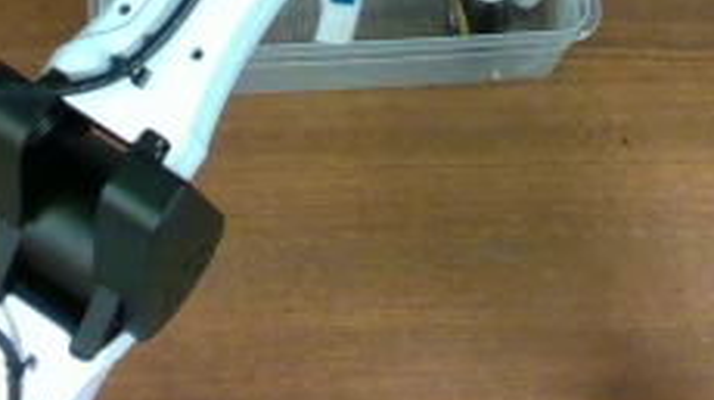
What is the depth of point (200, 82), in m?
0.527
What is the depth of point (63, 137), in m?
0.591
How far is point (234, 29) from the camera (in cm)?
53.4
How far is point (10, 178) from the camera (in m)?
0.540
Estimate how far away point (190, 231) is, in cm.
54.7
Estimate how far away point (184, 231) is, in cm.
53.8
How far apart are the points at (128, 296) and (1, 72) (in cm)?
10.1
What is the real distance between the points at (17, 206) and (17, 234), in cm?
3.0
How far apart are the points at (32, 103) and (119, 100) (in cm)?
3.2
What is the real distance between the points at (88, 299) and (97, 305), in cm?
0.5
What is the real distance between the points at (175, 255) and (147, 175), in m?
0.048
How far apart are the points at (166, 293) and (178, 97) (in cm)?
9.2
